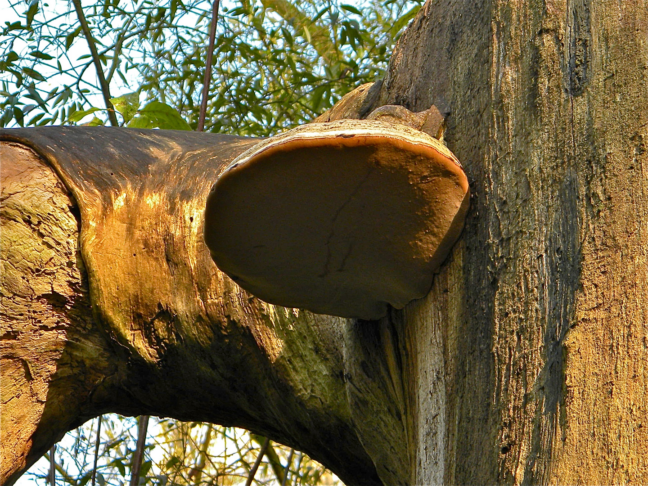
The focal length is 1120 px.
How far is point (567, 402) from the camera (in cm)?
81.5
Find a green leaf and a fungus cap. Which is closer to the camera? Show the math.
Green leaf: pixel (159, 118), depth ≈ 141.0 cm
Fungus cap: pixel (338, 217), depth ≈ 89.6 cm
Compare the depths: 89.6 < 141.0
Answer: fungus cap
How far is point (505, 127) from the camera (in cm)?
91.0
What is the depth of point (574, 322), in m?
0.83
